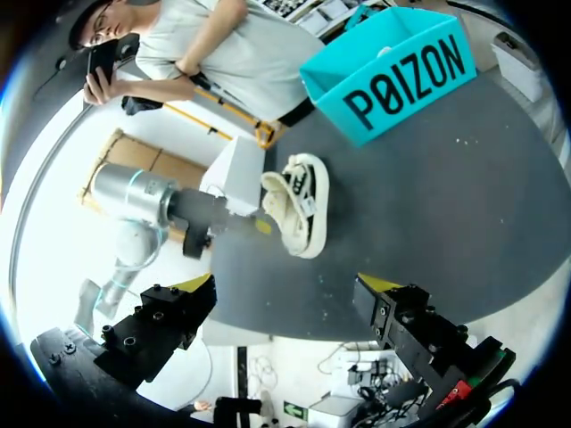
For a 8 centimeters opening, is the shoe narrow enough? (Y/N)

N.

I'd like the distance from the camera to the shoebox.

Roughly 22.6 centimeters.

